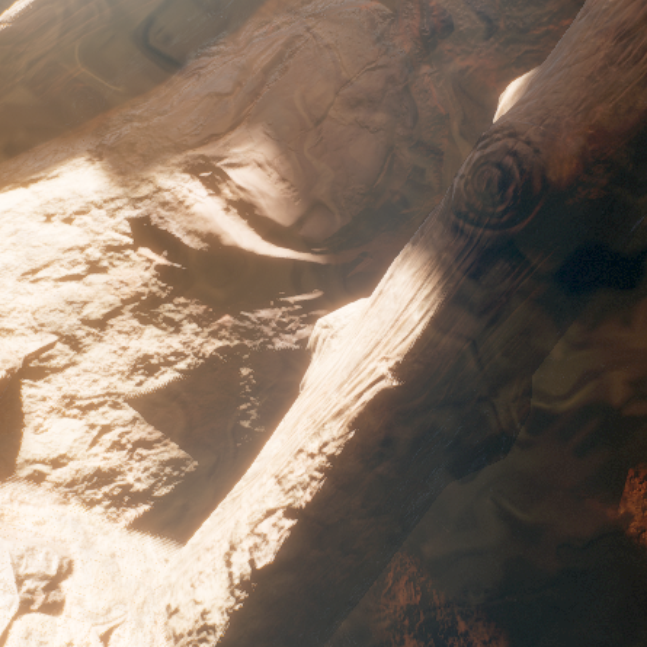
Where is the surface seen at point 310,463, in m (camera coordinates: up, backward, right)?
(-0.29, -1.04, -0.03)

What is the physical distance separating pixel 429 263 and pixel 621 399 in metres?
0.82

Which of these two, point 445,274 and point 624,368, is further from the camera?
point 624,368

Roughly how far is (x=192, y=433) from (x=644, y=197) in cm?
128

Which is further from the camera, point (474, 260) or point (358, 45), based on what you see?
point (358, 45)

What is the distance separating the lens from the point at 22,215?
1454 mm

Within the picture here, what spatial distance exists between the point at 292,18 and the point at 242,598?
169 cm

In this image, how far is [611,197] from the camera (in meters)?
0.88

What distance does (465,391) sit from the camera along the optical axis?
99 cm

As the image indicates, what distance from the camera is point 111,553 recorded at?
1207 millimetres

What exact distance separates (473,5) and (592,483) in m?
1.43

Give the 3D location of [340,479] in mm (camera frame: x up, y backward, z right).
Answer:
(-319, -1022, 39)

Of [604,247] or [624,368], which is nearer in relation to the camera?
[604,247]

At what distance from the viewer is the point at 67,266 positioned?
4.42ft

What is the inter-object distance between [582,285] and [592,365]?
0.49 metres

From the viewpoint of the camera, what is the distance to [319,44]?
56.7 inches

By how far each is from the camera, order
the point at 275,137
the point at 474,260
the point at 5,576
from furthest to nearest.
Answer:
the point at 275,137
the point at 5,576
the point at 474,260

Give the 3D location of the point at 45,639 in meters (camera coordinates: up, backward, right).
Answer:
(-0.58, -0.96, -0.52)

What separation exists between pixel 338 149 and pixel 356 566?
3.65ft

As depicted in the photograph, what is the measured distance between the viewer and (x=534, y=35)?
4.10 feet

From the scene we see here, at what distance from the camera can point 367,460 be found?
1.01 meters

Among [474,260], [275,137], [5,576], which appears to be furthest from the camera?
[275,137]

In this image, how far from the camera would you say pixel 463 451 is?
1.06m
